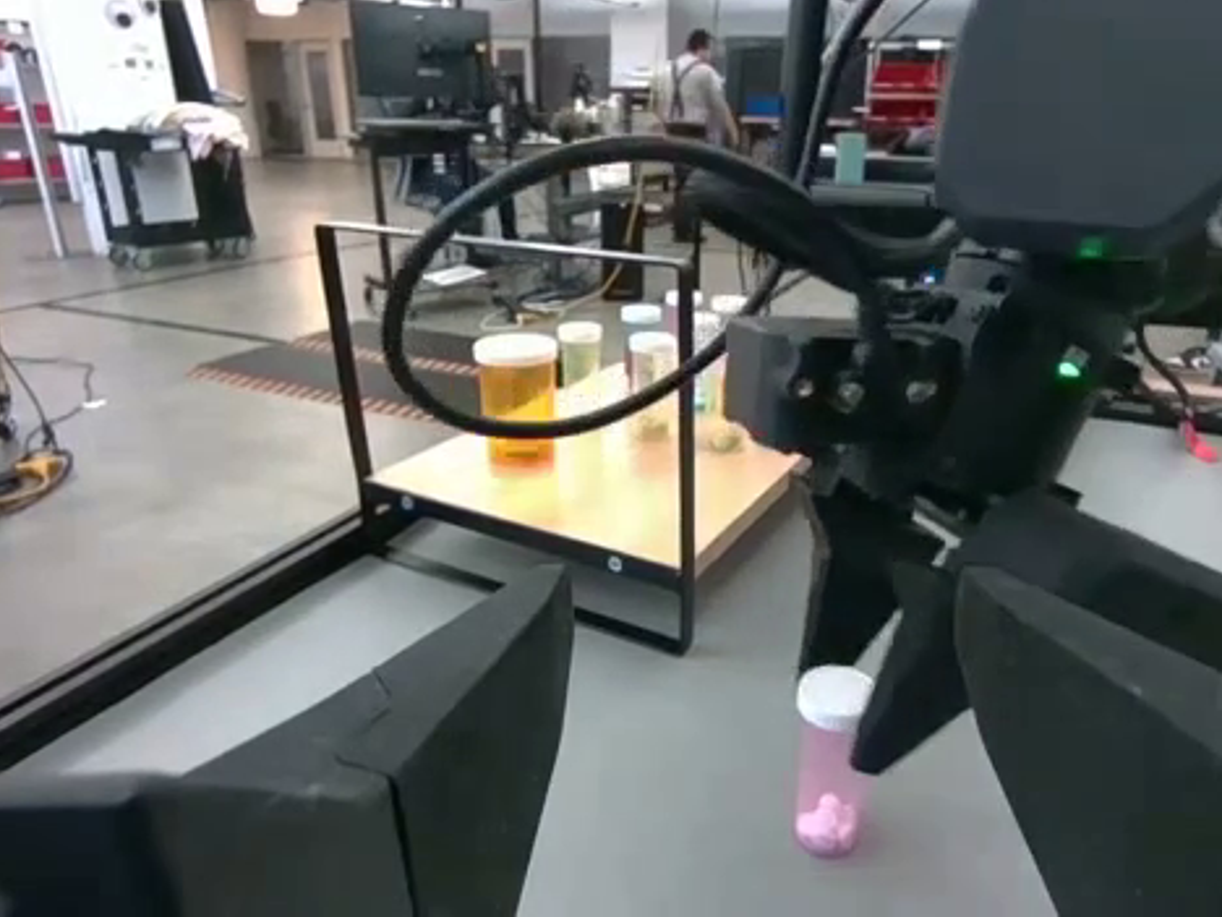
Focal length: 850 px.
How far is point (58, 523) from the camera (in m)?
1.96
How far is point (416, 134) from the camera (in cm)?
328.4
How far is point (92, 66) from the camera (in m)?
3.44
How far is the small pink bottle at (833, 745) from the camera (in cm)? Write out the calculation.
Actual size: about 6.8 cm
Opposite edges: (832, 855), (835, 667)
Apparent size = sqrt((835 - 832)^2 + (855 - 667)^2) = 188 px
Depth = focal length * actual size / apparent size = 850 * 6.8 / 188 = 30.7 cm
